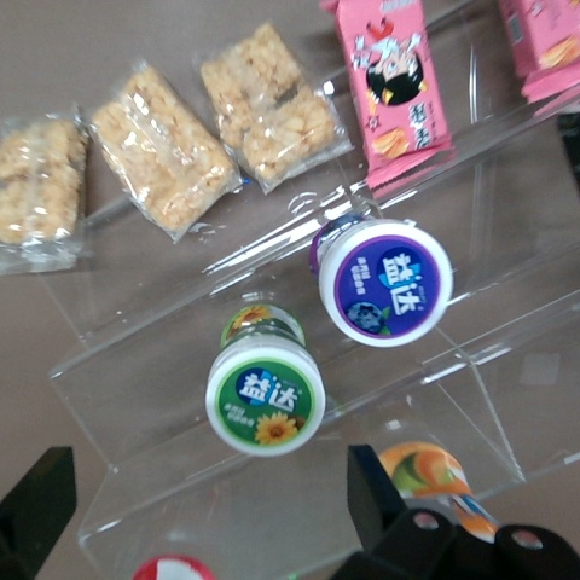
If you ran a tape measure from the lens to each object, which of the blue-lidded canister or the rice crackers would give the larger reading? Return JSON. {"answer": "the rice crackers"}
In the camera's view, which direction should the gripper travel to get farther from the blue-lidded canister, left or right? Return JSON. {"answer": "left"}
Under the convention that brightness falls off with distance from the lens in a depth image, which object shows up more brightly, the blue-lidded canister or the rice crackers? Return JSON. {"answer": "the blue-lidded canister"}
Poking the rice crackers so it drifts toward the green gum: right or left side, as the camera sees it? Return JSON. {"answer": "left"}
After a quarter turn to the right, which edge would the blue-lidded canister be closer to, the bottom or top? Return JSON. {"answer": "bottom"}
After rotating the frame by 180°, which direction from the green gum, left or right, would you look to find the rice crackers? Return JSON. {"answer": "right"}
